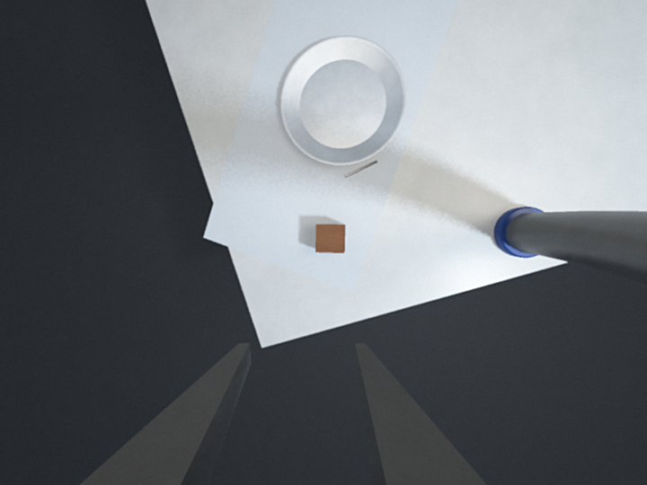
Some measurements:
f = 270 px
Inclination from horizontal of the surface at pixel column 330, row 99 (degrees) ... 0°
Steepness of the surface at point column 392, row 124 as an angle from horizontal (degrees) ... 22°
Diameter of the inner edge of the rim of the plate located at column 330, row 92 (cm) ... 22 cm
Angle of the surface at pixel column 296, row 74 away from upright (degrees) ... 68°
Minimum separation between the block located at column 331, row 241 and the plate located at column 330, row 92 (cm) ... 11 cm
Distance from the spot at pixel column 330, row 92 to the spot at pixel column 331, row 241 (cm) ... 28 cm
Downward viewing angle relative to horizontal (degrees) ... 83°
